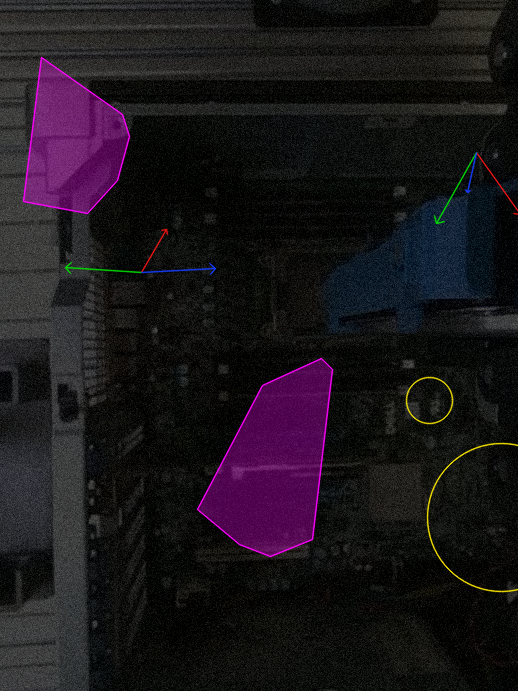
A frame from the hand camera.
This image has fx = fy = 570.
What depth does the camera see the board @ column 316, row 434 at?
45.0 cm
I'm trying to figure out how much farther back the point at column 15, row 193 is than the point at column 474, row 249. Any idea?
36.6 cm
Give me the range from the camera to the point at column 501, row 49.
10.5 cm
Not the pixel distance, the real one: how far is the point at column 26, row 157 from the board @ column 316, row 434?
32.6 cm
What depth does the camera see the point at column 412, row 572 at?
45.4 cm
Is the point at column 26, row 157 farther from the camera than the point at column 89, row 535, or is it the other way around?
the point at column 26, row 157
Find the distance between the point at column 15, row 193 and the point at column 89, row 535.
29.2 cm
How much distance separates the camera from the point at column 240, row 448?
43.5 cm
